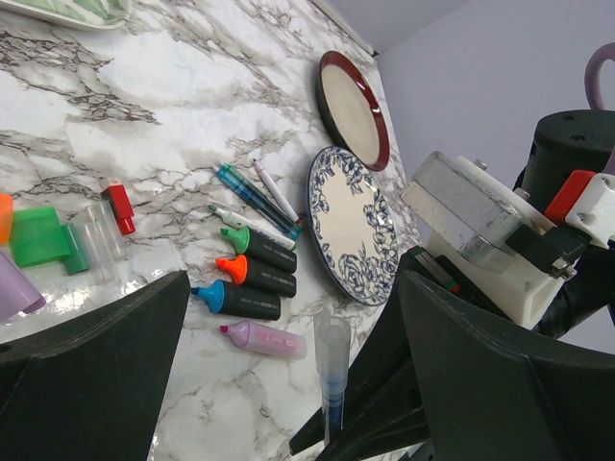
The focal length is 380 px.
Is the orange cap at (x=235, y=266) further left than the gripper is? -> yep
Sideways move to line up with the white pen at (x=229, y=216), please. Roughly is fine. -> Best guess: 66 millimetres to the left.
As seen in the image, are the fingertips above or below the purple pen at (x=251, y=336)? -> In the image, the fingertips are above the purple pen at (x=251, y=336).
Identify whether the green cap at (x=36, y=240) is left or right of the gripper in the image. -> From what I can see, left.
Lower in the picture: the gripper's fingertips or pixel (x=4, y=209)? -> The gripper's fingertips are lower in the picture.
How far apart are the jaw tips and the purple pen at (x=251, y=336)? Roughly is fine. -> About 182 millimetres straight-line.
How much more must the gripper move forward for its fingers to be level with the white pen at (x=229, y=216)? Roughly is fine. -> Approximately 148 millimetres.
